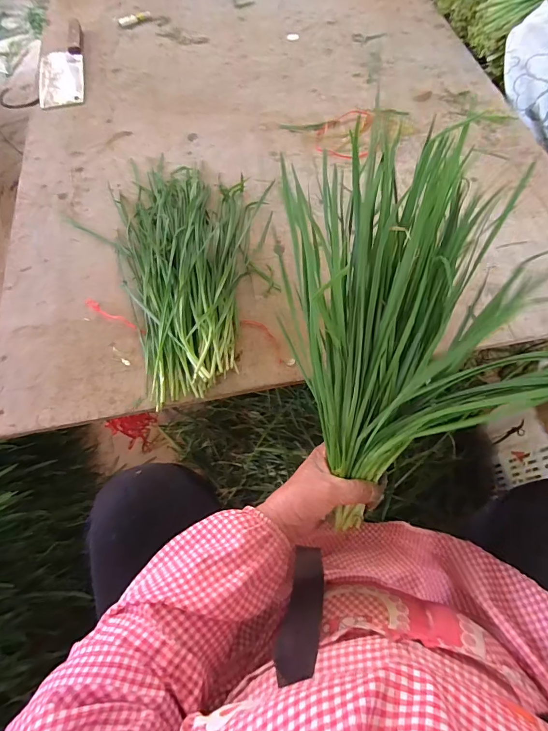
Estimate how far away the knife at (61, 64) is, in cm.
78.9
